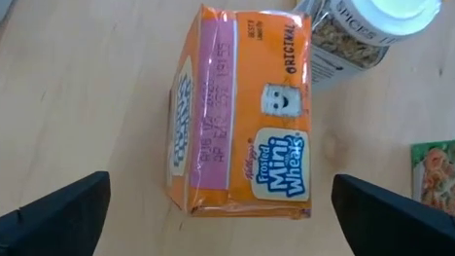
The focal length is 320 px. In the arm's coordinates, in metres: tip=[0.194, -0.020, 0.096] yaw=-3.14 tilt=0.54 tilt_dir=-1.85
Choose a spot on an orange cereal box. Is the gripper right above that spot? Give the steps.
Orange cereal box: at (238, 171)
Where the gripper would land: (219, 186)
Gap right in the image ≈ 0.002 m
Gap up in the image ≈ 0.004 m
Image right, in the arm's axes = (cos(yaw), sin(yaw)) = (cos(-3.14), sin(-3.14)) = (-1.000, -0.002)
Image up, in the arm's axes = (-sin(yaw), cos(yaw)) = (0.002, -1.000)
Move = gap right · image right + gap up · image up = 0.002 · (-1.000, -0.002) + 0.004 · (0.002, -1.000) = (-0.002, -0.004) m
Target = tip + move = (0.194, -0.020) + (-0.002, -0.004) = (0.192, -0.024) m
Length of the move = √((-0.002)² + (-0.004)²) = 0.004 m
Lined up (within 0.02 m)? 0.004 < 0.02, so yes
